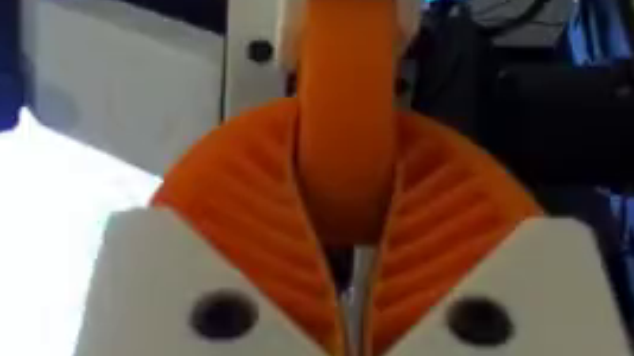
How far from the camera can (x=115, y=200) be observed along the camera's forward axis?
2869 millimetres

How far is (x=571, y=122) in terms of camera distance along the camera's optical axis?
0.419 metres

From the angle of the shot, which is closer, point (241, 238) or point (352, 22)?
point (241, 238)

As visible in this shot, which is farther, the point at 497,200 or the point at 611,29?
the point at 611,29

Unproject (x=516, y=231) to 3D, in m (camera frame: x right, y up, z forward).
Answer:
(0.030, -0.008, 0.133)

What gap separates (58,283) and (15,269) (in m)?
0.143

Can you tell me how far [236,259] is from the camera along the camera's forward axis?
128 millimetres

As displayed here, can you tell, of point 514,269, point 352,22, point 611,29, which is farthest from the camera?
point 611,29

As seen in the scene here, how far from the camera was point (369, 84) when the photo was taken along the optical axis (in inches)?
6.04

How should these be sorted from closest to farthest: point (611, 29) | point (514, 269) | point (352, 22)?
point (514, 269) → point (352, 22) → point (611, 29)

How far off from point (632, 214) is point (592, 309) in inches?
13.70

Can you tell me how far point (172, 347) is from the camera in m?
0.110

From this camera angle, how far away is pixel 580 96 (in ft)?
1.385

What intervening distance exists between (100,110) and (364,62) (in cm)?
19.3

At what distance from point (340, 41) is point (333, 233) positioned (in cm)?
3.5

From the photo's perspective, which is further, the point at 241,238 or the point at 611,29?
the point at 611,29

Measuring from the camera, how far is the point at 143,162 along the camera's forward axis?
0.328 meters

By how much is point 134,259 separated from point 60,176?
9.464ft

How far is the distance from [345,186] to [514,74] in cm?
30.0

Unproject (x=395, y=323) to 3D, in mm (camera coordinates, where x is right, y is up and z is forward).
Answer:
(11, -20, 122)

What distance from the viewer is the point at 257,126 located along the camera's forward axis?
15.7cm

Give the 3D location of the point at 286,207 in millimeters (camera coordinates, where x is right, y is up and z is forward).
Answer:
(-5, -5, 139)

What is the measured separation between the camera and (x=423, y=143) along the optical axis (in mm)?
157
